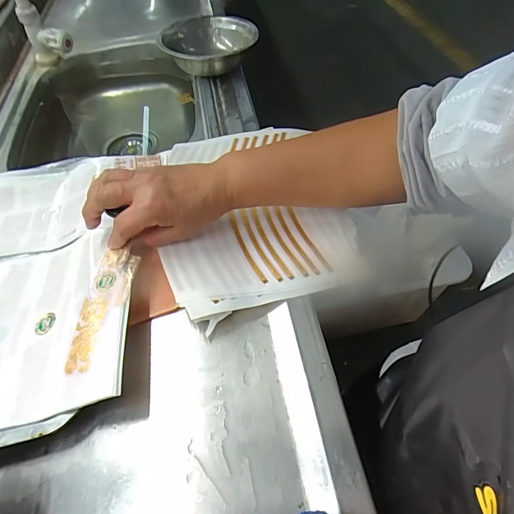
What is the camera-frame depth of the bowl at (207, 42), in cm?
65.9
